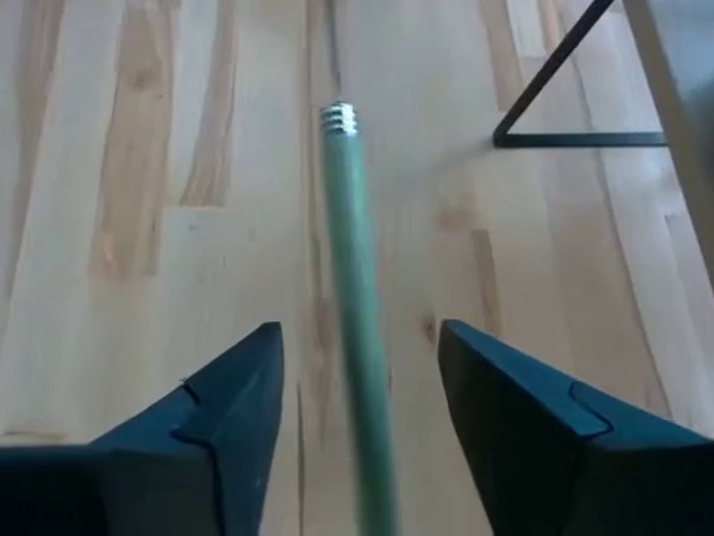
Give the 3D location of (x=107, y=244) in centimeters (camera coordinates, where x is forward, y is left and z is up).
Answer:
(29.9, 15.9, 1.5)

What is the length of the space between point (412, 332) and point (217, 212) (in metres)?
0.15

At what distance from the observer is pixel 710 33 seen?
213mm

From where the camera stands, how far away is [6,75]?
0.33m

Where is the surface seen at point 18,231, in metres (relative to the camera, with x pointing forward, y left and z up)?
(0.294, 0.216, 0.023)

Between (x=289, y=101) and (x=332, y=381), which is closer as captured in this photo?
(x=332, y=381)

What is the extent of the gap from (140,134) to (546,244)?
28.9 centimetres

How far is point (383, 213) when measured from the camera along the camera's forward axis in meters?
0.33

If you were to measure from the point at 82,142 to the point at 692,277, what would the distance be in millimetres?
428

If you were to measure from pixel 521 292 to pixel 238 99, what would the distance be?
0.780ft

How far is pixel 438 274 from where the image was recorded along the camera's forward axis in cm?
32.3

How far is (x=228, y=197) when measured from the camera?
0.32 m

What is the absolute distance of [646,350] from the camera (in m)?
0.32

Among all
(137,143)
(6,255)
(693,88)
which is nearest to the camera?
(693,88)

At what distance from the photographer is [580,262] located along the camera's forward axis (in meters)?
0.34

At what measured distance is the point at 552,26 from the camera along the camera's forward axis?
1.327ft

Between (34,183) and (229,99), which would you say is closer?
(34,183)

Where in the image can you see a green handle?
(351,298)
